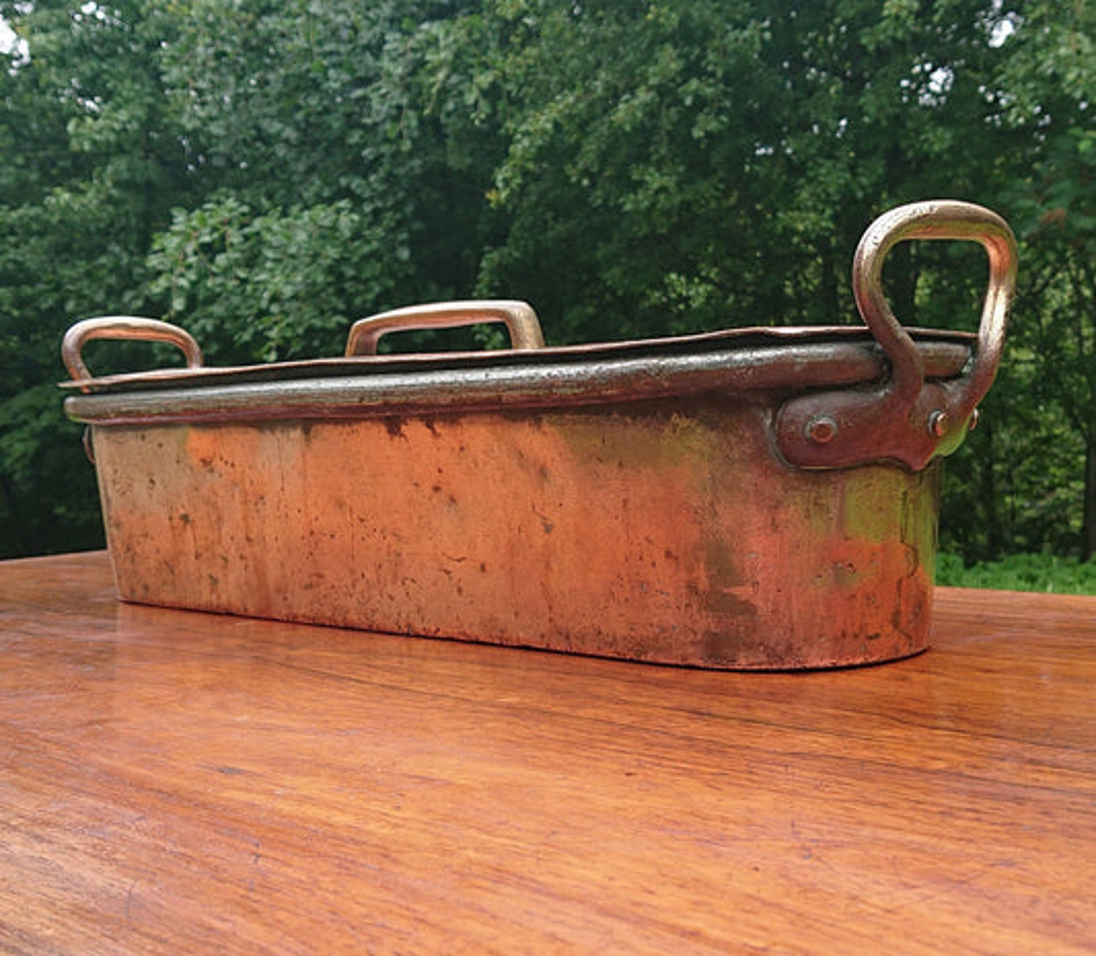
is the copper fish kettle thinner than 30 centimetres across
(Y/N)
Y.
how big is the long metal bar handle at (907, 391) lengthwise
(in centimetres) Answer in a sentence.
Judging from the image, the long metal bar handle at (907, 391) is about 12.1 centimetres long.
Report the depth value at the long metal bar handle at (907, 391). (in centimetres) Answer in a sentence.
The long metal bar handle at (907, 391) appears at a camera distance of 68.3 centimetres.
